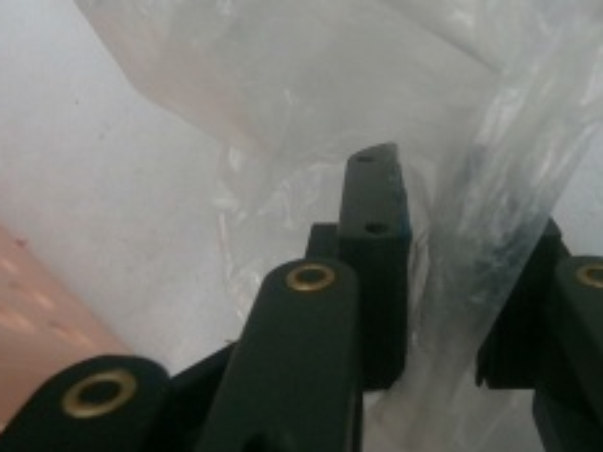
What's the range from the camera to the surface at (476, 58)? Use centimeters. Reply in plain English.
Depth: 12.7 cm.
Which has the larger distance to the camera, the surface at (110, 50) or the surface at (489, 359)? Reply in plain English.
The surface at (110, 50) is more distant.
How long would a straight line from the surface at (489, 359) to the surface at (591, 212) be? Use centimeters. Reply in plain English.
Best guess: 4.9 cm.
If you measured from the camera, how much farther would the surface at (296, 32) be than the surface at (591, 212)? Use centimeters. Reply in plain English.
Roughly 3.7 cm farther from the camera.
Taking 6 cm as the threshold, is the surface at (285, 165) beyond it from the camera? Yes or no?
Yes
